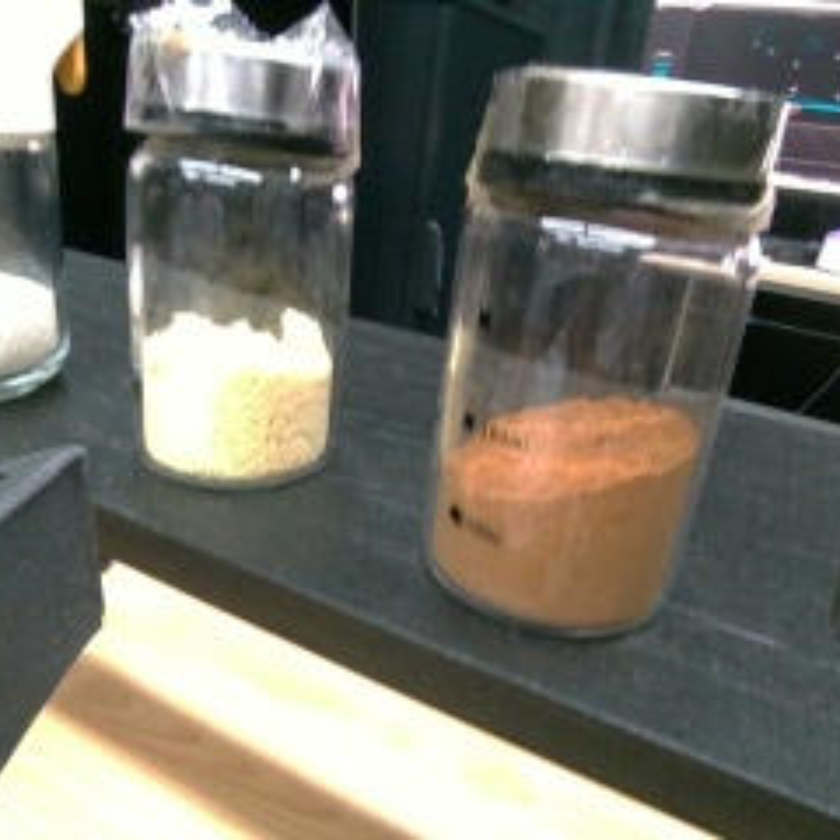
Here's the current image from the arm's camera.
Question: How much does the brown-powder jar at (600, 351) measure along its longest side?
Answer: 0.104 metres

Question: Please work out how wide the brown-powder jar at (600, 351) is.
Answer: 0.056 metres

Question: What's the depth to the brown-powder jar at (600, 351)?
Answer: 0.136 metres

